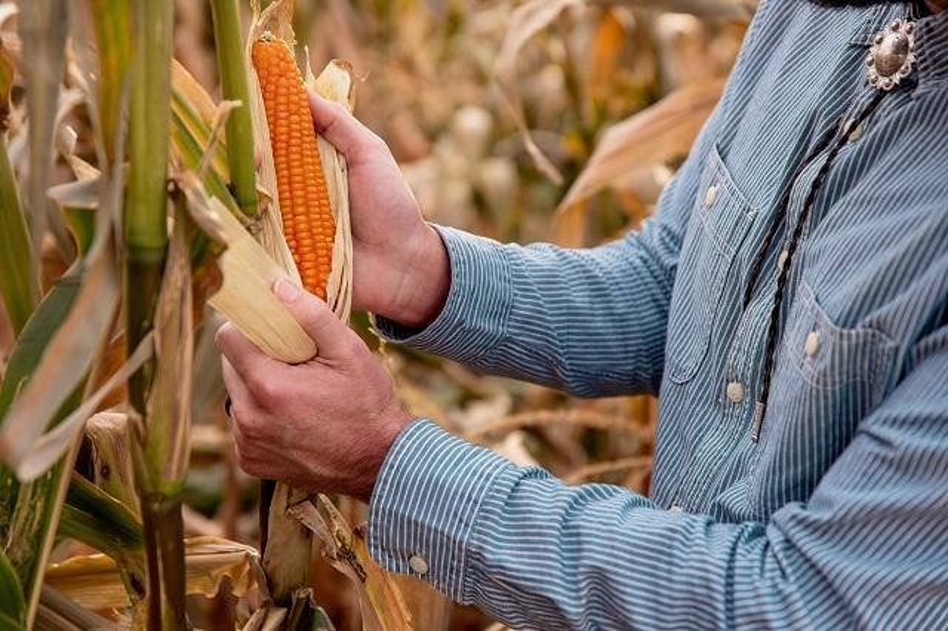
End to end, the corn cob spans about 0.6 ft.
